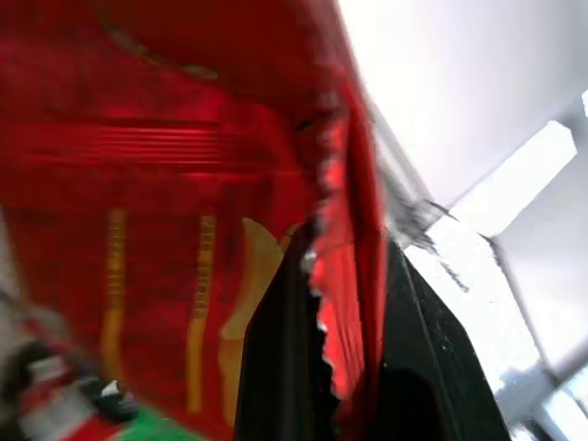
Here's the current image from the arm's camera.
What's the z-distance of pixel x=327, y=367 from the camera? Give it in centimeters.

6.5 centimeters

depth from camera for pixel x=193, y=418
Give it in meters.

0.131 meters

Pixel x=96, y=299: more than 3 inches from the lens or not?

yes

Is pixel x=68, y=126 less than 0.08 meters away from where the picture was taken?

no

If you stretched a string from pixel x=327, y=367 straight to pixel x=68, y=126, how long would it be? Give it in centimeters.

10.3 centimeters

